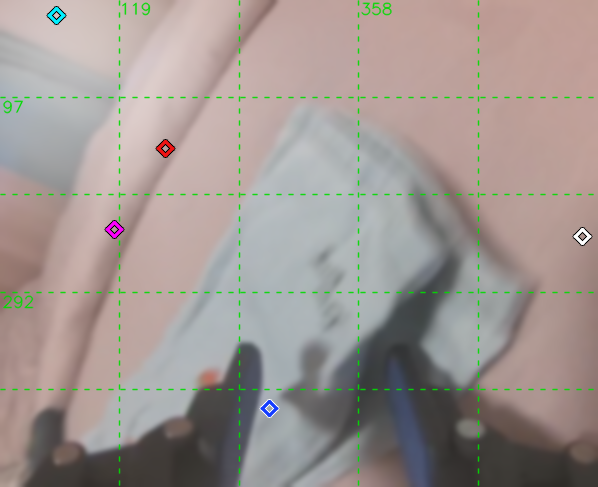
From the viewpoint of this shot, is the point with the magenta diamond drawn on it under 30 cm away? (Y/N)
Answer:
N
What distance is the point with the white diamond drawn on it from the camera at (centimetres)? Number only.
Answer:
9.6
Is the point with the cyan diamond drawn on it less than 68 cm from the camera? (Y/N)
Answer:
N
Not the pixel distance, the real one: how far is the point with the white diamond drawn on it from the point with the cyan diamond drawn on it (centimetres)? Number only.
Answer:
152.3
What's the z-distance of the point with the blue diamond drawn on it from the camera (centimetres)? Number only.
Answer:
15.8
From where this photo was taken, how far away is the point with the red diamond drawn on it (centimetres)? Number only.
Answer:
54.5
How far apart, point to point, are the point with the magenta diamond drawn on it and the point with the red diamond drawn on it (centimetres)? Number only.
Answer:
16.7
